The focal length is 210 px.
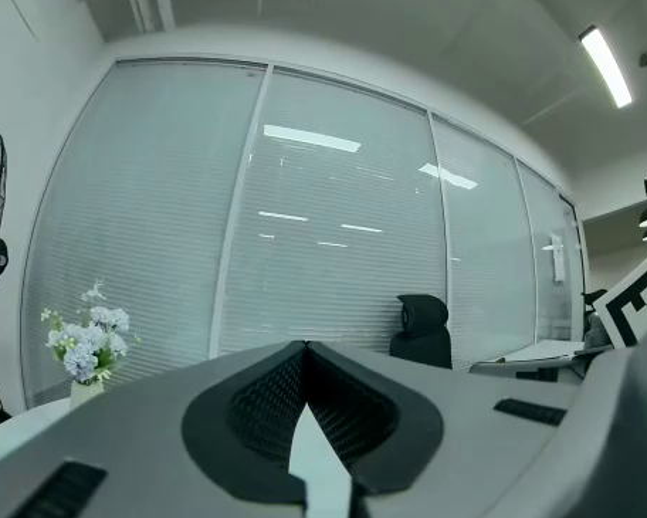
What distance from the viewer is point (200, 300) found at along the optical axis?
2.439 feet

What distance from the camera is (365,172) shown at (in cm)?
100.2

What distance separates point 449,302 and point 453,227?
0.423m

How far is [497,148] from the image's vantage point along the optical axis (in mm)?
1416

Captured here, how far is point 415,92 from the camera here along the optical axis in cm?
120.2

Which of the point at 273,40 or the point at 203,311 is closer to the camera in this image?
the point at 203,311

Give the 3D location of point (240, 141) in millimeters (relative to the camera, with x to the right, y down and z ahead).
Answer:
(-380, -537, 850)

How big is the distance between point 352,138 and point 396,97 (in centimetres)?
53.2

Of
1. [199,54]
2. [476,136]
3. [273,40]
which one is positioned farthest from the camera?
[476,136]

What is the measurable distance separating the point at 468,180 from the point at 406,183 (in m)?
0.565

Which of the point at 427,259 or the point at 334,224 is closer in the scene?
the point at 334,224

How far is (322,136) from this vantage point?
3.160 feet

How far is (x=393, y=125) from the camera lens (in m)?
1.105

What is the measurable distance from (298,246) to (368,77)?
121.9 centimetres

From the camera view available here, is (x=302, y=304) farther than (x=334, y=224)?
No

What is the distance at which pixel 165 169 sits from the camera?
2.445 ft

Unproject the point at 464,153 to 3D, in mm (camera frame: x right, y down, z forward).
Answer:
(1015, -721, 1262)

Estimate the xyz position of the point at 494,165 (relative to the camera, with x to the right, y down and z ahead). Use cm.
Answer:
(137.9, -71.1, 136.1)

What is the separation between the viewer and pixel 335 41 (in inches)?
42.65

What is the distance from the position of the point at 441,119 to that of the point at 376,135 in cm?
66.5

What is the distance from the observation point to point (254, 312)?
79.3 cm

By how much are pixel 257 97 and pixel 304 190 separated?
0.596m

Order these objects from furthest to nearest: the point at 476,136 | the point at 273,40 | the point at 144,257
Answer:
the point at 476,136, the point at 273,40, the point at 144,257
